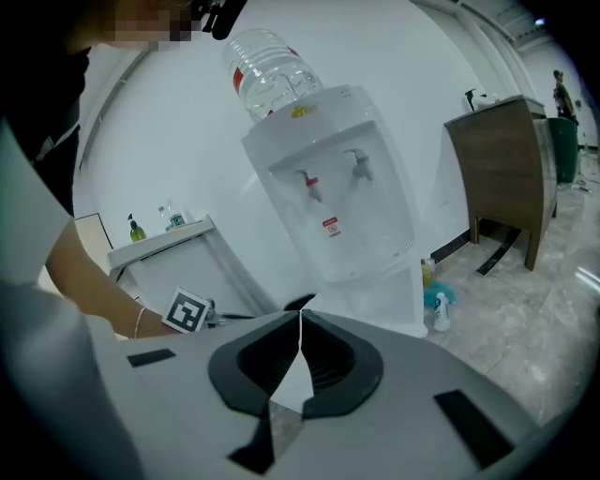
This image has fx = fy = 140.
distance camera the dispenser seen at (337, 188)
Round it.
30 cm, roughly.

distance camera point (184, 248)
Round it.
52 cm, roughly.

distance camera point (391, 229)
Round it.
30 cm, roughly.

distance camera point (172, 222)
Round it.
55 cm, roughly.

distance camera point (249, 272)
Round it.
72 cm, roughly.

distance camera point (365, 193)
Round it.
29 cm, roughly.

